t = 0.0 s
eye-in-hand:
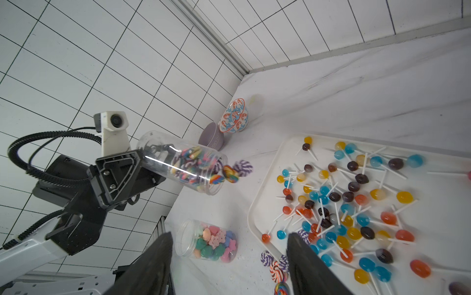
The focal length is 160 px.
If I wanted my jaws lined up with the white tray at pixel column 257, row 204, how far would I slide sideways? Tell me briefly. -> 6.2 centimeters to the right, roughly.
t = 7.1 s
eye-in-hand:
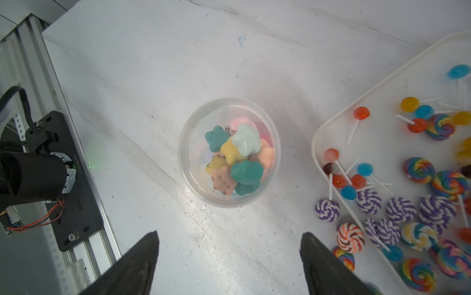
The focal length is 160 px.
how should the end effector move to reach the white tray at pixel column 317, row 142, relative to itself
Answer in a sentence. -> Move the gripper 10.7 centimeters to the right, 0.2 centimeters up and 12.0 centimeters forward.
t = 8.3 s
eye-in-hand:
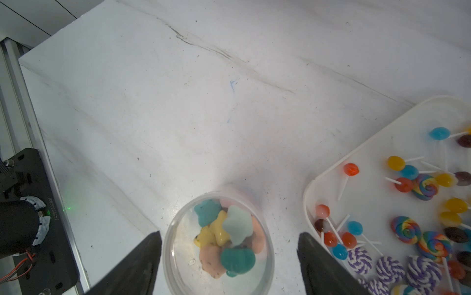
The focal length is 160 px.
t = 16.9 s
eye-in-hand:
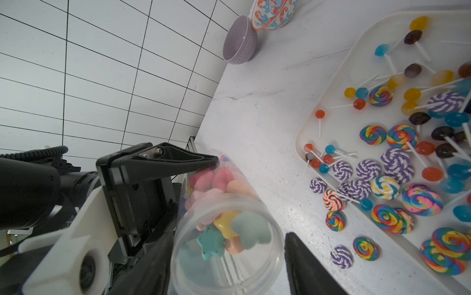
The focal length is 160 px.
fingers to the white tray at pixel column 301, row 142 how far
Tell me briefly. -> approx 25.8 centimeters
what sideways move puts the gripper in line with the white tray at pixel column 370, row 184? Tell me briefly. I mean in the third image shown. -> Maybe 16.7 centimeters to the right.
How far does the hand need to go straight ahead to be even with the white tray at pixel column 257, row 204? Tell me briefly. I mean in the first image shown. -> The white tray at pixel column 257, row 204: 21.8 centimeters.
